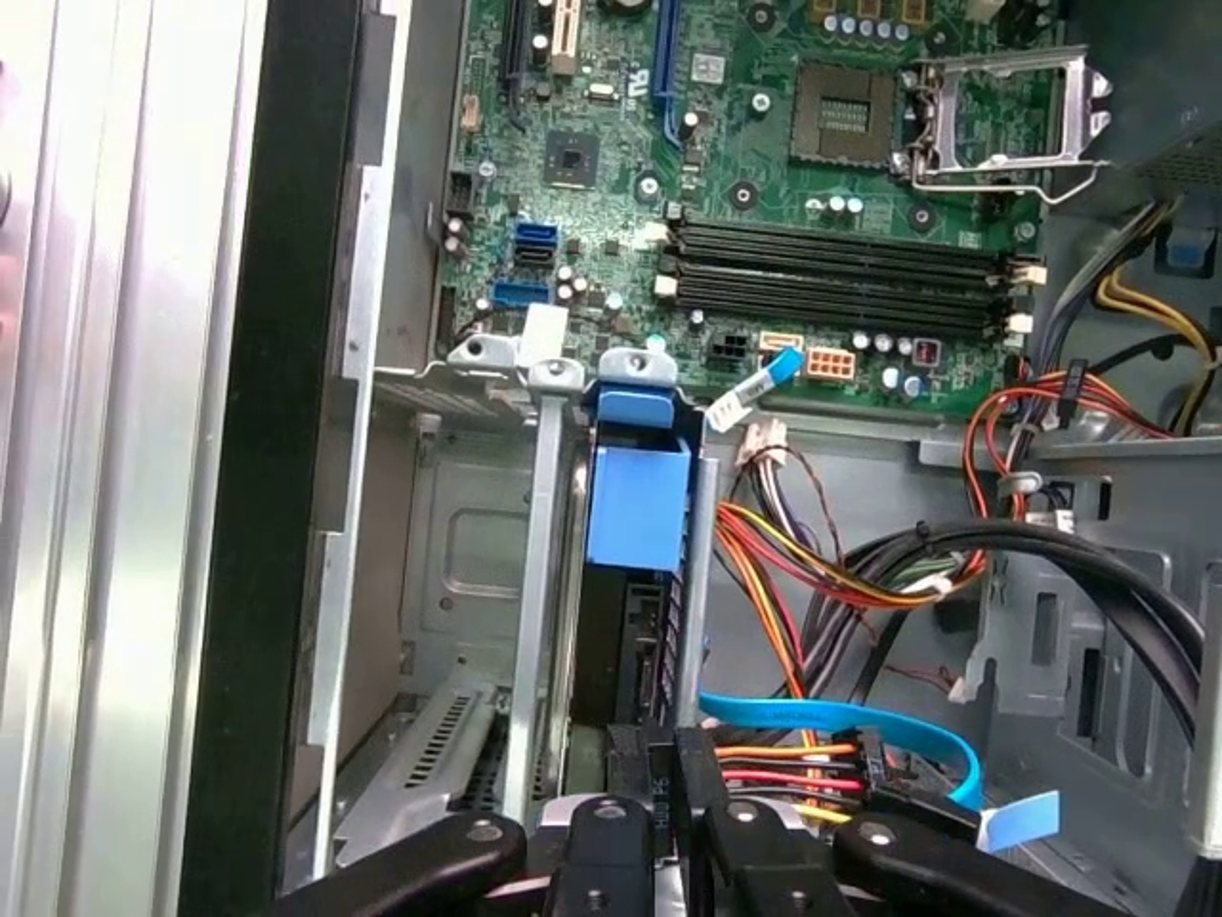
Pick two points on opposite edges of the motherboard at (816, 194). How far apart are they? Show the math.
Actual size ~ 24.5 cm
Edges: (450, 166), (1039, 211)
Apparent size = sqrt((1039 - 450)**2 + (211 - 166)**2) = 591 px
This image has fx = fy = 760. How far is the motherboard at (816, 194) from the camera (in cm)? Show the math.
Depth = focal length * actual size / apparent size = 760 * 24.5 / 591 = 31.5 cm
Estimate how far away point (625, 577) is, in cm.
17.3
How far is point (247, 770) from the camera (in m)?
0.150
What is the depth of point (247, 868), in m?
0.150
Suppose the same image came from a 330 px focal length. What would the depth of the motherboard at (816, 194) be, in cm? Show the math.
Depth = focal length * actual size / apparent size = 330 * 24.5 / 591 = 13.7 cm
